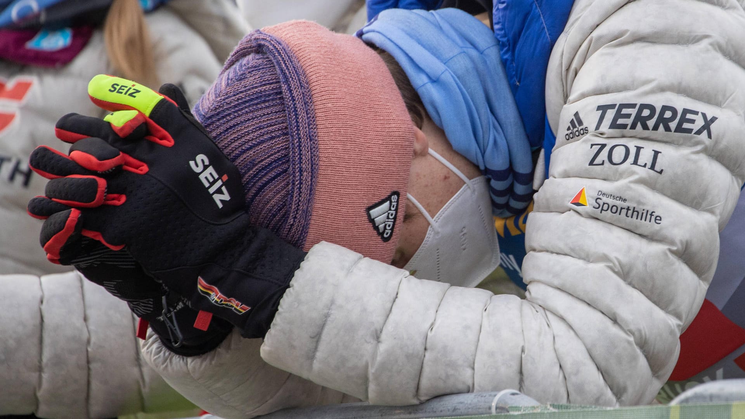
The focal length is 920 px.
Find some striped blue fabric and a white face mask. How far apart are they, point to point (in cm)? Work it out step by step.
Striped blue fabric: at (463, 94), depth: about 82.2 cm
White face mask: at (459, 236), depth: about 87.7 cm
Offset across the image: about 12.9 cm
Depth offset = 87.7 - 82.2 = 5.5 cm
Distance = sqrt(offset across the image^2 + depth offset^2) = sqrt(12.9^2 + 5.5^2) = 14.0 cm
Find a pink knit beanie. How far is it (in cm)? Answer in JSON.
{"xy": [314, 137], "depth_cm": 73.8}
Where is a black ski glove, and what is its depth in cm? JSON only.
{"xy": [162, 204], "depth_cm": 68.2}
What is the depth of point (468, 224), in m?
0.881
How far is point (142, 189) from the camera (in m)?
0.680
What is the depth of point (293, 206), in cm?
73.6
